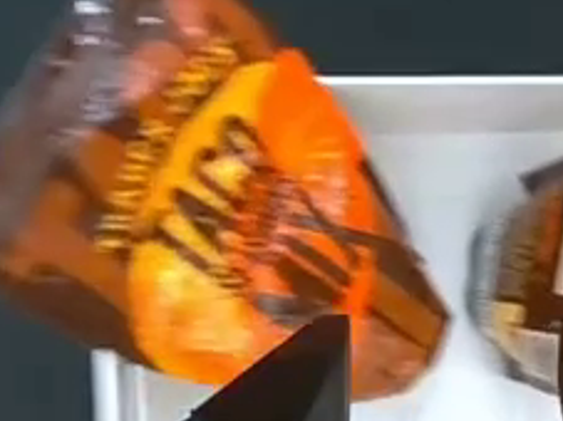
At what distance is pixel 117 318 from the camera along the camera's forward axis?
0.162 m

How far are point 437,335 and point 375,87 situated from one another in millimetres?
67

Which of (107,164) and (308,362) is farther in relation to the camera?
(107,164)

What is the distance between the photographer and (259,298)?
179mm

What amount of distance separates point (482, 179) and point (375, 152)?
0.116 feet

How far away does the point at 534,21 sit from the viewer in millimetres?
259

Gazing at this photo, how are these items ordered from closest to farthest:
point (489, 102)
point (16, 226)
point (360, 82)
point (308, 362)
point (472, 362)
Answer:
point (308, 362) < point (16, 226) < point (360, 82) < point (489, 102) < point (472, 362)

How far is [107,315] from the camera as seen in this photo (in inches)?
6.30

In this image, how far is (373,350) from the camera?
19.7 centimetres

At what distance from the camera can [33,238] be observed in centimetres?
14.7

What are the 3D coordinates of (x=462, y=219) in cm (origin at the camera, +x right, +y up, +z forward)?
(5.7, -0.3, 24.8)

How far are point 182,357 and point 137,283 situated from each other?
1.9cm

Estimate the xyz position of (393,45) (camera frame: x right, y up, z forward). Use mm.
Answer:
(36, 52, 254)

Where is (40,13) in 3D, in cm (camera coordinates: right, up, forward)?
(-6.9, 5.7, 24.4)

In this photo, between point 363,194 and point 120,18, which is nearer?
point 120,18

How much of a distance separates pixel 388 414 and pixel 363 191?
81 millimetres

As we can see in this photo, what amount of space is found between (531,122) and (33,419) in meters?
0.168

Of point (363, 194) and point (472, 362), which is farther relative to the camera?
point (472, 362)

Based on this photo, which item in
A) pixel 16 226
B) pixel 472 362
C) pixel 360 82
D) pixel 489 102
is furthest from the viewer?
pixel 472 362

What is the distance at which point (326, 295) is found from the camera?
0.187 metres

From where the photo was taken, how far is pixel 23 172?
0.483ft

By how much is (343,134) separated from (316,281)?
36mm

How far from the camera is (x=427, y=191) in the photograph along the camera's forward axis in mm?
247
